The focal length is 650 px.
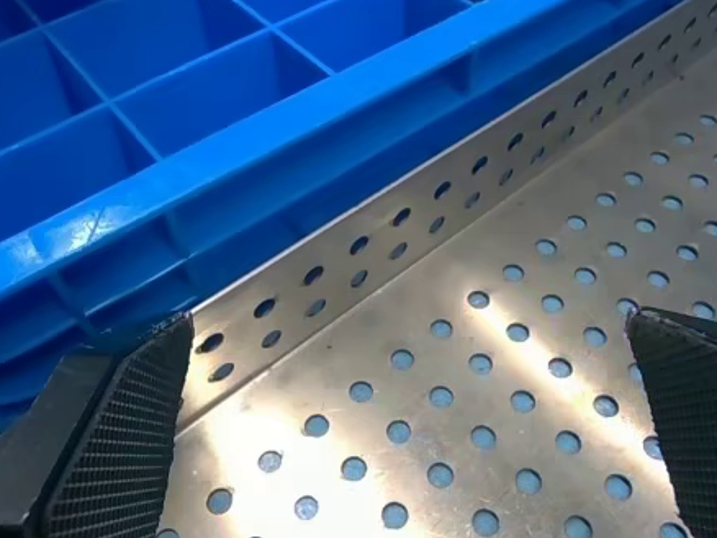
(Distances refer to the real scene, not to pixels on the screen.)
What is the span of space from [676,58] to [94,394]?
0.245 meters

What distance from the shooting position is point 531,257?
206 mm

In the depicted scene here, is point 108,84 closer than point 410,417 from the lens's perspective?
No

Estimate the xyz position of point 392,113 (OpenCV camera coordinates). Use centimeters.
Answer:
(0.8, -3.9, 16.1)

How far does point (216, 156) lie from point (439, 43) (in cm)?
6.4

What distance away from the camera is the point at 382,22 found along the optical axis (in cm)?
22.4

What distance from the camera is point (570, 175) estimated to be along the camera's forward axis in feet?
0.740

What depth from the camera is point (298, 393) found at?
0.584ft

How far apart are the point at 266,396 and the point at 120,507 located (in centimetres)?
10.7

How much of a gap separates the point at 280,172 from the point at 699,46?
0.190 metres

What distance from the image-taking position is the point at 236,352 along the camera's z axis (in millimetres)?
163

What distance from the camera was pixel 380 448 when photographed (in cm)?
17.0

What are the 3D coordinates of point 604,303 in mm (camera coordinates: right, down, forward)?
(74, 10, 196)

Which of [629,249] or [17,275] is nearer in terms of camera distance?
[17,275]

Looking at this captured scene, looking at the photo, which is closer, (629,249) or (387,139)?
(387,139)

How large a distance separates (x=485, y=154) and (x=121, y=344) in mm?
130

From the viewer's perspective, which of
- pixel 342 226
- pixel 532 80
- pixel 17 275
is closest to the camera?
pixel 17 275

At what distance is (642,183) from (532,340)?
77 mm

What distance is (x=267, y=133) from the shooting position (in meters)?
0.138

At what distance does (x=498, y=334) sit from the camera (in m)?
0.190

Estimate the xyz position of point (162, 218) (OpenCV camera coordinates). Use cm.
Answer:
(-4.1, -1.1, 13.3)

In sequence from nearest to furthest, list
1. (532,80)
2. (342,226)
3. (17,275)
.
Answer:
(17,275)
(342,226)
(532,80)

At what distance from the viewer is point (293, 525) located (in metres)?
0.159
